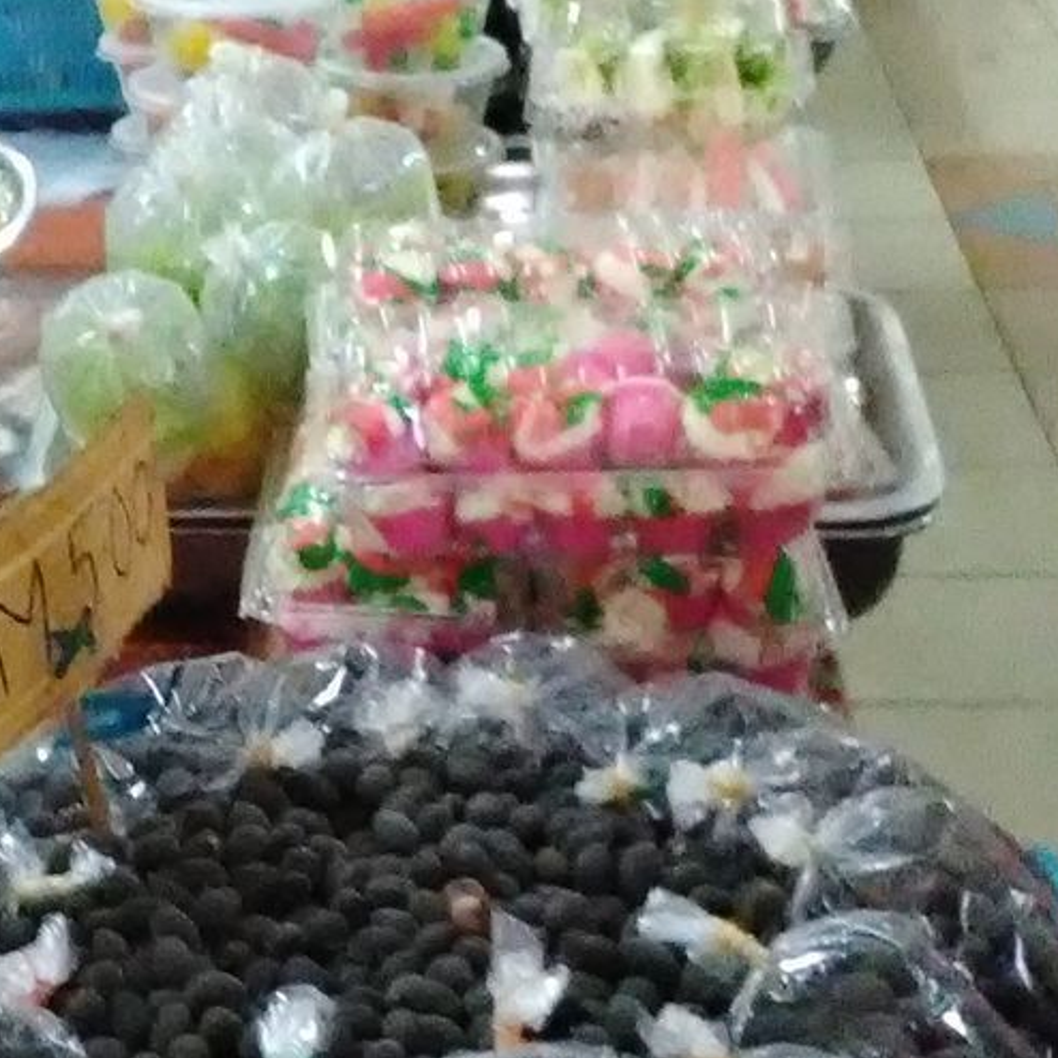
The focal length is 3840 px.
**Question:** The stacked plastic packaging at (564, 448) width?
1) 0.25 m
2) 0.60 m
3) 0.94 m
4) 0.39 m
**Answer:** 1

**Question:** I'm trying to figure out if the cardboard price tag or the stacked plastic packaging at (564, 448) is closer to the camera. Which?
1) the cardboard price tag
2) the stacked plastic packaging
**Answer:** 1

